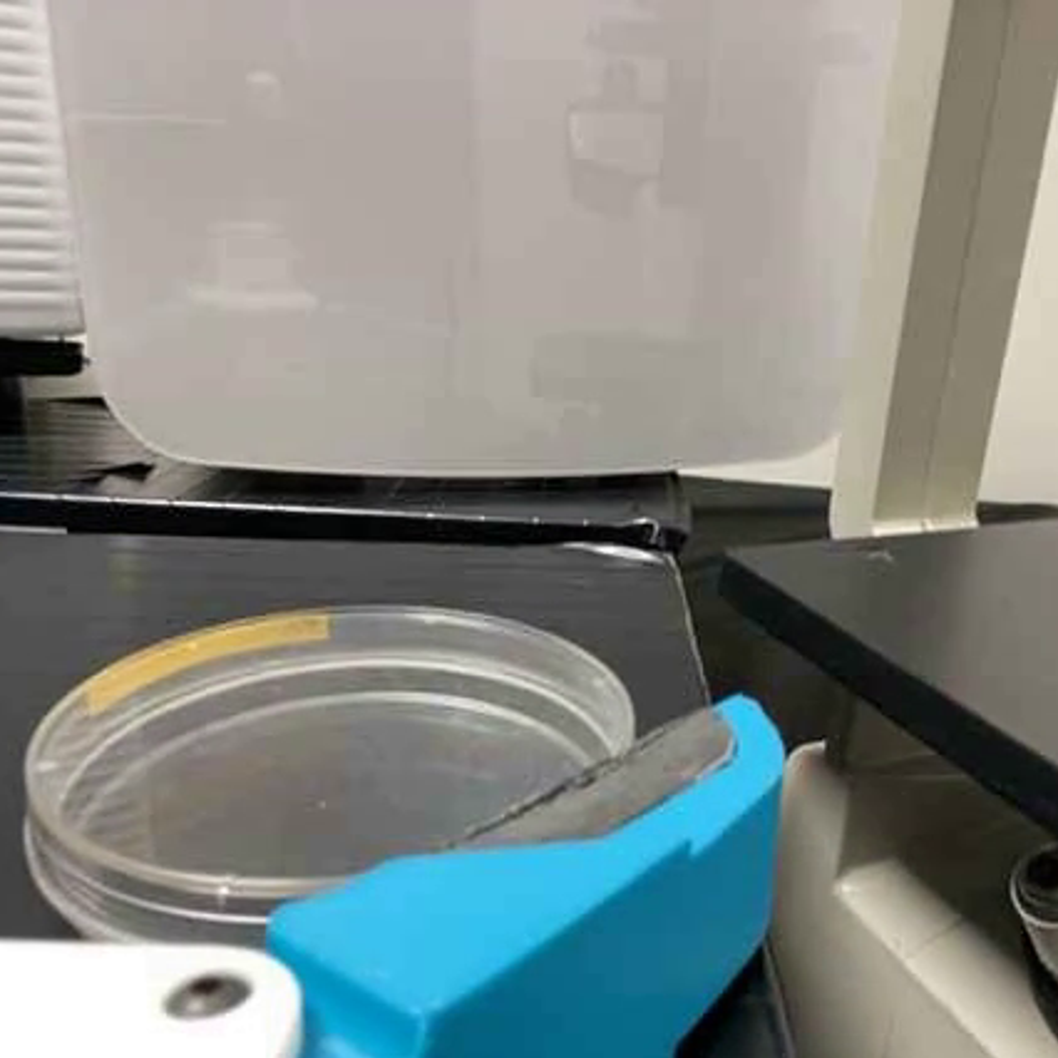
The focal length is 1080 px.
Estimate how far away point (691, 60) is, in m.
0.354
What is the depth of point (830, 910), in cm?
29.0
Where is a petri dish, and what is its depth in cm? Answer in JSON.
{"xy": [257, 758], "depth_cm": 20.3}
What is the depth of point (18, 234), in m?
0.430
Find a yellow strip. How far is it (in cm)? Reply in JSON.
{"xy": [234, 639], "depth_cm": 22.2}
